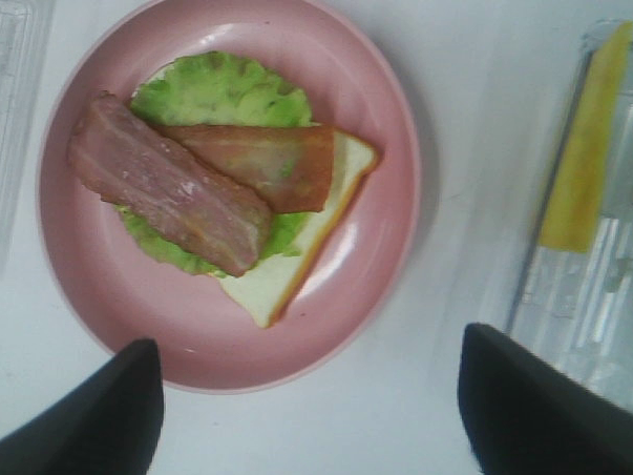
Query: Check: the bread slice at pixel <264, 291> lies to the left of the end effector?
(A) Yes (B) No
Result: A
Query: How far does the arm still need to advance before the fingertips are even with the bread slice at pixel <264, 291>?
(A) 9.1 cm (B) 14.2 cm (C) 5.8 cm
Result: B
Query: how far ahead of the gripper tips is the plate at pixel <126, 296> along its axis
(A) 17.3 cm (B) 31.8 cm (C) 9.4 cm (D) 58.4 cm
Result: A
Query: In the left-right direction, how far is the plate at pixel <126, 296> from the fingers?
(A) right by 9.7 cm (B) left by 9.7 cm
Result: B
